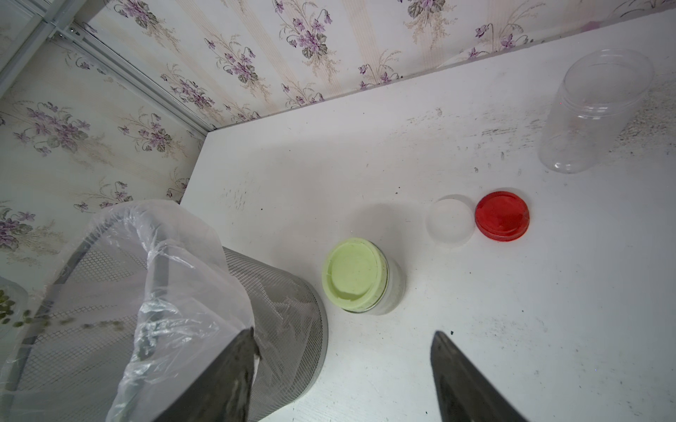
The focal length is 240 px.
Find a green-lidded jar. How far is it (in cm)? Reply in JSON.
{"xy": [362, 280], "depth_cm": 27.7}
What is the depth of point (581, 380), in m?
0.242
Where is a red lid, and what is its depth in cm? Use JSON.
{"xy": [501, 214], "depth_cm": 31.9}
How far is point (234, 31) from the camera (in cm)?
52.8
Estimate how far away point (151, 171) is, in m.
0.721
